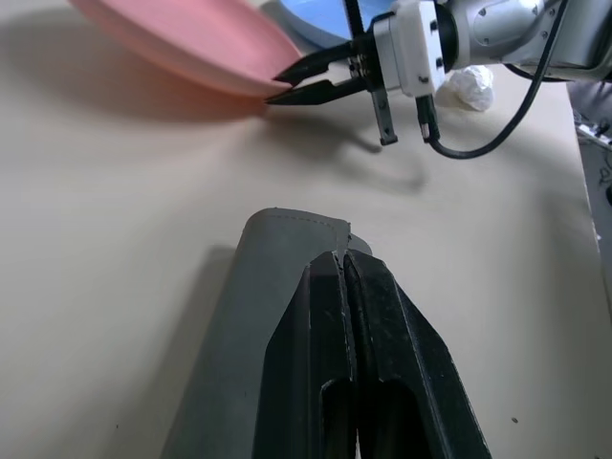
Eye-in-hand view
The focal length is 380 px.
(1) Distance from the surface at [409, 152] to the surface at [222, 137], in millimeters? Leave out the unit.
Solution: 145
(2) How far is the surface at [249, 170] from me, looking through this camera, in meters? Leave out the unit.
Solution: 0.245
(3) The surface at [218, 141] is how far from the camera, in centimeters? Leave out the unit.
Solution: 25.7
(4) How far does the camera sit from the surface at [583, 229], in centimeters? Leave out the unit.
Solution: 28.6
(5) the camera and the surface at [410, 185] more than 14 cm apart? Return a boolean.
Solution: True
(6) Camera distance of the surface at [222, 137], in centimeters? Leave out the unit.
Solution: 26.0
